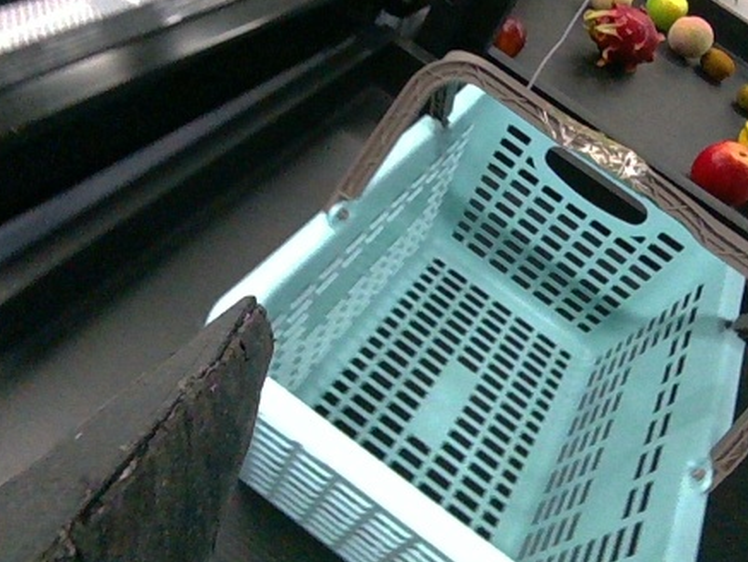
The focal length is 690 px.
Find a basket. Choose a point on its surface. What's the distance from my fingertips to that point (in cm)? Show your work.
Where the fingertips would meet: pixel (540, 313), depth ~ 10.2 cm
Basket: pixel (497, 406), depth ~ 62.1 cm
Ahead = object depth - fingertip depth = 62.1 - 10.2 = 51.9 cm
Right of the fingertips ~ 1.3 cm
Down from the fingertips ~ 17.9 cm
Straight-line distance = sqrt(ahead**2 + right**2 + down**2) = sqrt(51.9**2 + 1.3**2 + 17.9**2) = 54.9 cm
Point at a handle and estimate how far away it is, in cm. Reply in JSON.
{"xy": [428, 89], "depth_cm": 41.6}
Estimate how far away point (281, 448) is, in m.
0.388
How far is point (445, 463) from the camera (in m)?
0.564
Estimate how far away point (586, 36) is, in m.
1.260
